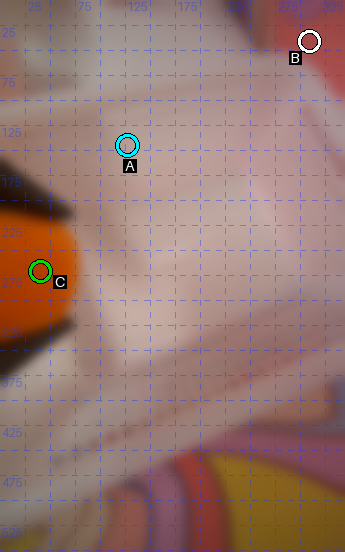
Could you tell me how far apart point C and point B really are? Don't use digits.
Forty-eight centimetres
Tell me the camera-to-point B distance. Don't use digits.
Thirty centimetres
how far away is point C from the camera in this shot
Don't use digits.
Seven centimetres
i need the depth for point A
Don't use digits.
Twenty centimetres
